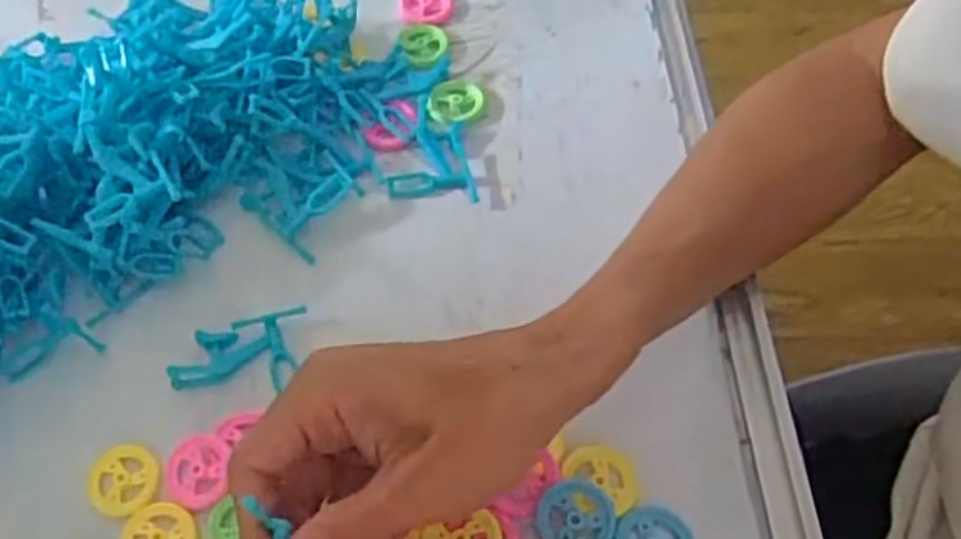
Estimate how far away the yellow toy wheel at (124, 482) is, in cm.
36.0
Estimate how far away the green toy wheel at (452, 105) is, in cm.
45.4
